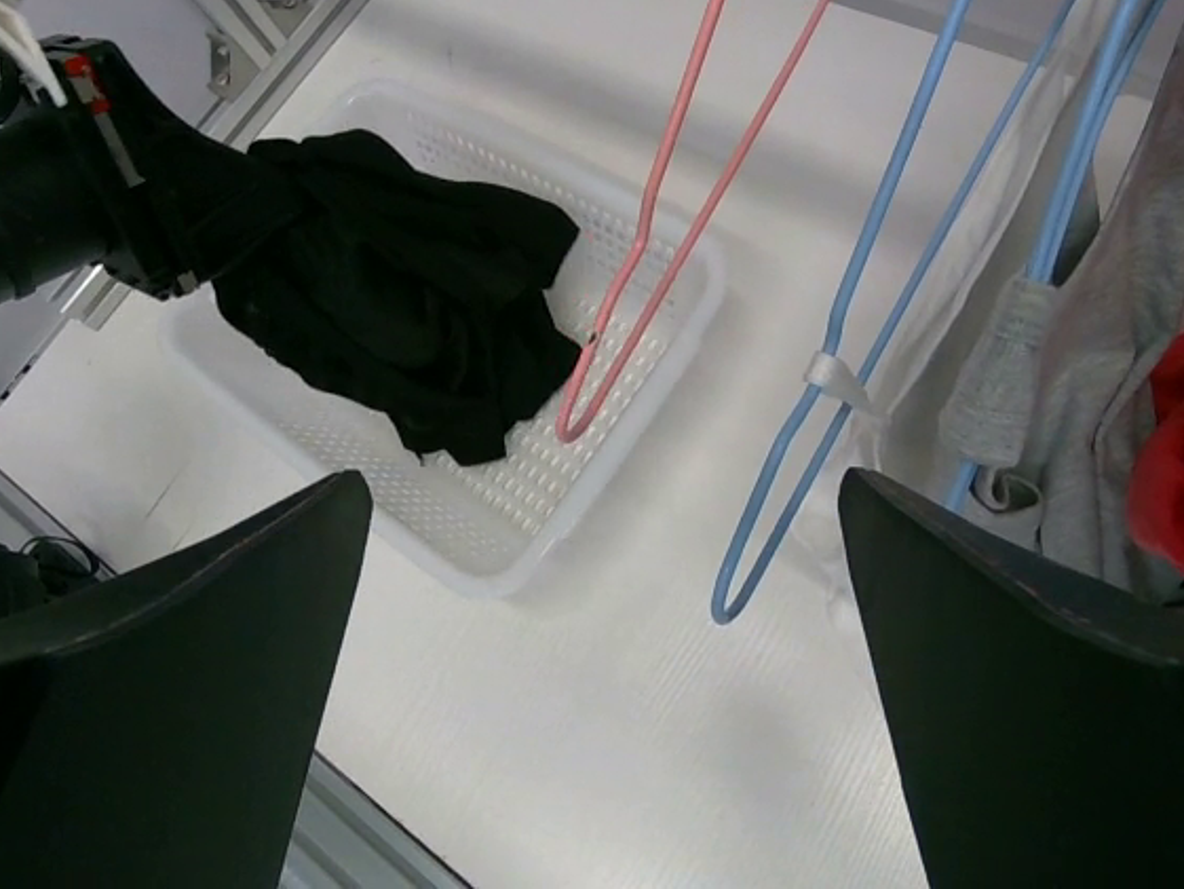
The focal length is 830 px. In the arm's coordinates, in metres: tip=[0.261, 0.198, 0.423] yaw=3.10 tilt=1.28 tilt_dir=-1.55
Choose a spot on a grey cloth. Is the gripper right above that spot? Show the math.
Grey cloth: at (1119, 307)
Spot straight below the gripper: (740, 664)
Error right in the picture ~ 0.197 m
Error up in the picture ~ 0.142 m
Picture right, in the arm's axes = (cos(yaw), sin(yaw)) = (cos(3.10), sin(3.10)) = (-0.999, 0.042)
Picture up, in the arm's axes = (-sin(yaw), cos(yaw)) = (-0.042, -0.999)
Move = error right * picture right + error up * picture up = 0.197 * (-0.999, 0.042) + 0.142 * (-0.042, -0.999) = (-0.203, -0.134) m
New position = tip + move = (0.261, 0.198) + (-0.203, -0.134) = (0.058, 0.064) m
Distance to move = sqrt((-0.203)**2 + (-0.134)**2) = 0.243 m
Lined up (within 0.02 m)? 0.243 >= 0.02, so no
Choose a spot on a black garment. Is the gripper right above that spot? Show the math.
Black garment: at (397, 296)
Spot straight below the gripper: (740, 664)
Error right in the picture ~ -0.164 m
Error up in the picture ~ 0.182 m
Picture right, in the arm's axes = (cos(yaw), sin(yaw)) = (cos(3.10), sin(3.10)) = (-0.999, 0.042)
Picture up, in the arm's axes = (-sin(yaw), cos(yaw)) = (-0.042, -0.999)
Move = error right * picture right + error up * picture up = -0.164 * (-0.999, 0.042) + 0.182 * (-0.042, -0.999) = (0.156, -0.189) m
New position = tip + move = (0.261, 0.198) + (0.156, -0.189) = (0.417, 0.009) m
Distance to move = sqrt(0.156**2 + (-0.189)**2) = 0.245 m
Lined up (within 0.02 m)? 0.245 >= 0.02, so no
